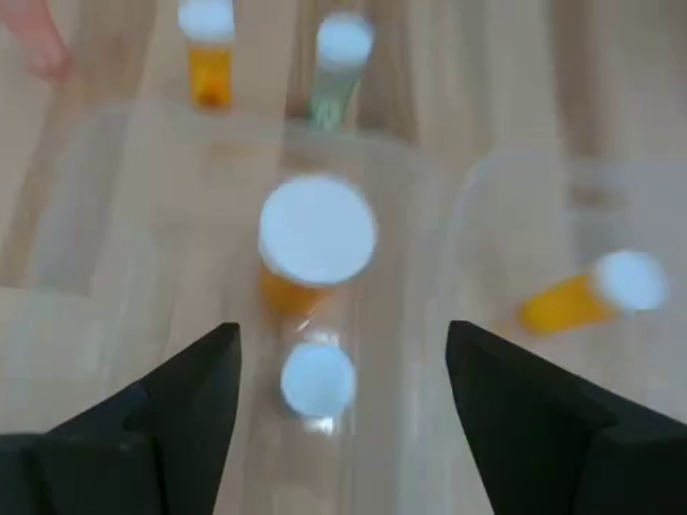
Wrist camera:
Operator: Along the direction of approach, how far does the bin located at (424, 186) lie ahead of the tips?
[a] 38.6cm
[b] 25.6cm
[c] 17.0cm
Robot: [c]
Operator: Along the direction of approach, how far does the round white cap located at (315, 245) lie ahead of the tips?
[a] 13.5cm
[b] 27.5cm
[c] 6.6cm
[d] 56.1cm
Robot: [c]
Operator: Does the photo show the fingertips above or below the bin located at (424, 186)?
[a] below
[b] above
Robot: [a]
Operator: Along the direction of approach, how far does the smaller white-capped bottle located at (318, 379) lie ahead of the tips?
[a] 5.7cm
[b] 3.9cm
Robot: [b]
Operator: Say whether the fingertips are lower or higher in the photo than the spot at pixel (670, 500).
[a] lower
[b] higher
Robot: [b]
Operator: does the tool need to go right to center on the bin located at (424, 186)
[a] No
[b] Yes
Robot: [b]
